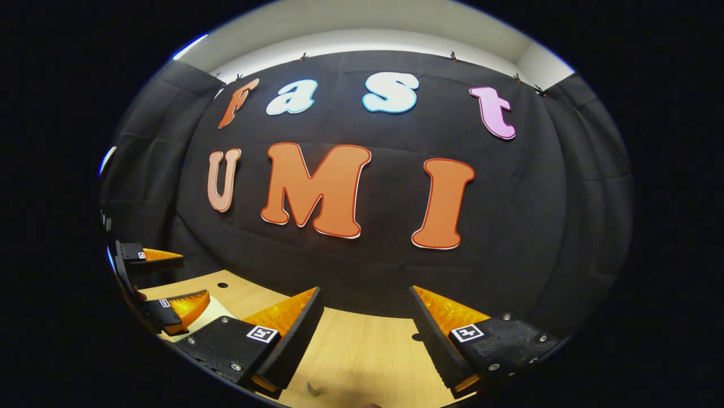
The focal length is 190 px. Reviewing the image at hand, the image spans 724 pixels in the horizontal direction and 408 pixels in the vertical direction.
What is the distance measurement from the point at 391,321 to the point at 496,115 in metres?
0.931

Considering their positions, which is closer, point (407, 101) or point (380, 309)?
point (407, 101)

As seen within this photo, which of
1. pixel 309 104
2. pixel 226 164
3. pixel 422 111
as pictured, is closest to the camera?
pixel 422 111

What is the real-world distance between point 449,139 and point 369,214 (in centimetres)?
34.7

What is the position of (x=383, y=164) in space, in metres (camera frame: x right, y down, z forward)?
(0.054, -0.141, 0.487)

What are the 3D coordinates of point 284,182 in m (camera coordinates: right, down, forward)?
(-0.255, -0.097, 0.532)

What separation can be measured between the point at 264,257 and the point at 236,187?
32.3 cm

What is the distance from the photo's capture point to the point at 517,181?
426 millimetres

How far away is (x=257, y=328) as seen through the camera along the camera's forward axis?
6.4cm

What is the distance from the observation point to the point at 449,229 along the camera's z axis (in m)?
0.475

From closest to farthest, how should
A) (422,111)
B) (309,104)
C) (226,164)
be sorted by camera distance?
(422,111) → (309,104) → (226,164)

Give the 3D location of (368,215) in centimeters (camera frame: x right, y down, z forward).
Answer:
(1.2, 2.1, 50.4)

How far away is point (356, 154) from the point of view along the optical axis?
0.494m

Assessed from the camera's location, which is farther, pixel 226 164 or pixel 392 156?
pixel 226 164

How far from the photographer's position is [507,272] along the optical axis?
0.453 metres

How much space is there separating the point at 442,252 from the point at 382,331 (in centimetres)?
38.1

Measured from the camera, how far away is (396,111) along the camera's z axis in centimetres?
47.2

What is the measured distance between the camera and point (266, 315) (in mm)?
86

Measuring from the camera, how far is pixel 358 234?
20.20 inches

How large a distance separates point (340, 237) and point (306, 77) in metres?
0.724

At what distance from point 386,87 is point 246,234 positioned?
0.778 m

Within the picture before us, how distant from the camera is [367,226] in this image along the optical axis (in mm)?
508

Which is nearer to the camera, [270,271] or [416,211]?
[416,211]
